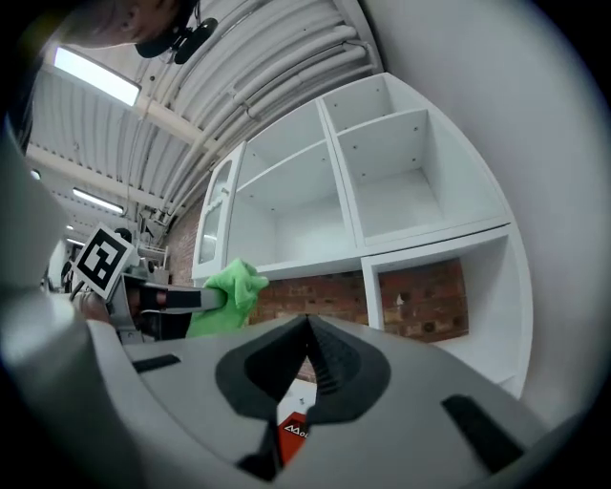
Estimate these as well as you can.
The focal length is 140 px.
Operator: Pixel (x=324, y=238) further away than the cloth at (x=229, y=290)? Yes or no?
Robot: Yes
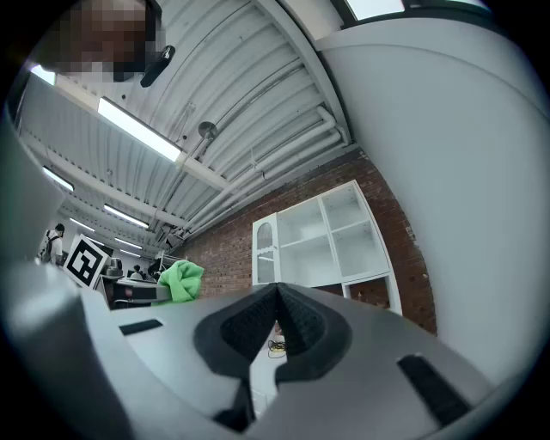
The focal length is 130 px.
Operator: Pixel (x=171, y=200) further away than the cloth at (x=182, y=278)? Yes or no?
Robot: Yes
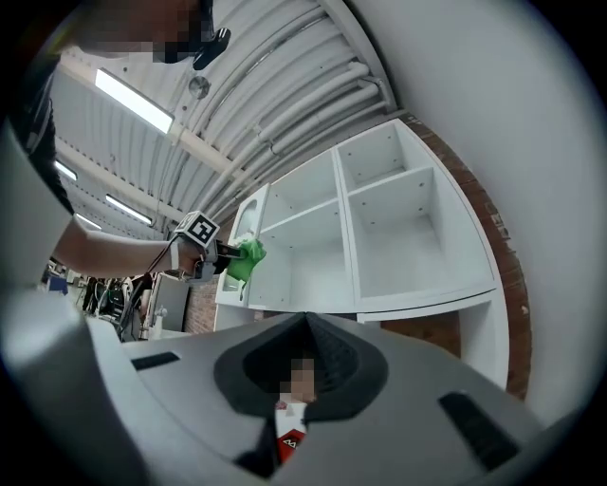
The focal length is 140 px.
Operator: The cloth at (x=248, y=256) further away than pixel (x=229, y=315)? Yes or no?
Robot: No
